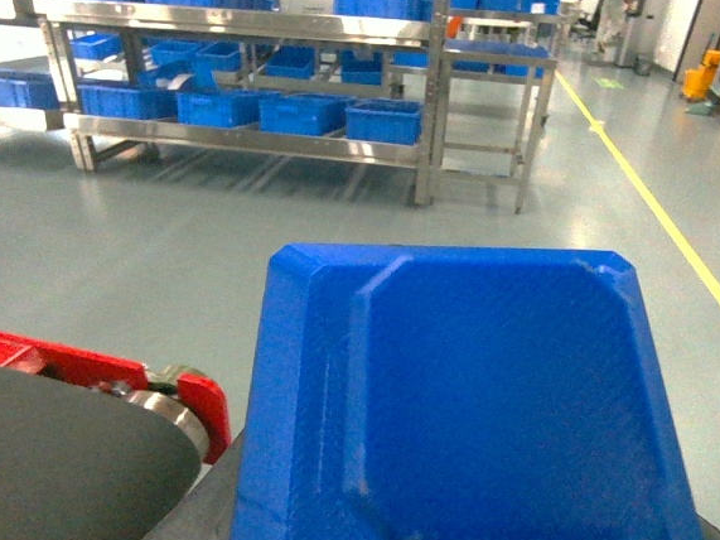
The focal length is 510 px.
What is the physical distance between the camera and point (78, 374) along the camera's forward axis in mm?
434

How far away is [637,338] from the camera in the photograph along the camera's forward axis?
6.3 centimetres

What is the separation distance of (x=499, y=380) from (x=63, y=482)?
1.153 feet

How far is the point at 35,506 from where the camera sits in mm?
309

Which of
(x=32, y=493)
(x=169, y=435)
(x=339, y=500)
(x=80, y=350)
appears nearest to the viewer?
(x=339, y=500)

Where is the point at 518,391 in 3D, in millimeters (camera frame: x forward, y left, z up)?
(64, -20, -16)

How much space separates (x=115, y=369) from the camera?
424 mm

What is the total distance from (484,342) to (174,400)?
392 mm

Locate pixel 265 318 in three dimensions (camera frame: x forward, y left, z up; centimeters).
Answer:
(6.9, 1.3, -0.7)

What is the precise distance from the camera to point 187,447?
1.262 feet

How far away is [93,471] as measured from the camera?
0.33m

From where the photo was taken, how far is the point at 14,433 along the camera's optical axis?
0.35 metres

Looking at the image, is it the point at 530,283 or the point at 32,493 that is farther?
the point at 32,493

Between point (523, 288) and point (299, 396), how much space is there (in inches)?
1.24

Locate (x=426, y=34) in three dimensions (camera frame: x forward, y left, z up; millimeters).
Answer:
(2226, -292, 1028)

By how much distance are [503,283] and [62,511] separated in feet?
1.13

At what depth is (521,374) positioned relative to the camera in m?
0.06

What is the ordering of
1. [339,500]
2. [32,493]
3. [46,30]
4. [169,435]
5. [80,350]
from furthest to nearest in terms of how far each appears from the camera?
[46,30]
[80,350]
[169,435]
[32,493]
[339,500]

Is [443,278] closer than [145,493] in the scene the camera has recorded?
Yes

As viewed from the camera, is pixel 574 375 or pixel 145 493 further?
pixel 145 493

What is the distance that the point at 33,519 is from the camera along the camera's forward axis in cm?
30.2

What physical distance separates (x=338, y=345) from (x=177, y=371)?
1.317 ft
